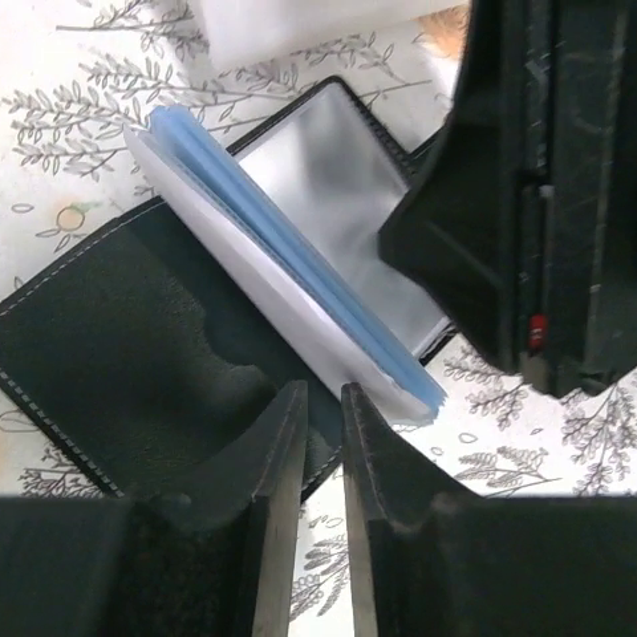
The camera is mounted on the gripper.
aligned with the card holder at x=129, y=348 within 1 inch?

No

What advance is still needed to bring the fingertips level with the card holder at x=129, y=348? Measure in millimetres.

About 25 millimetres

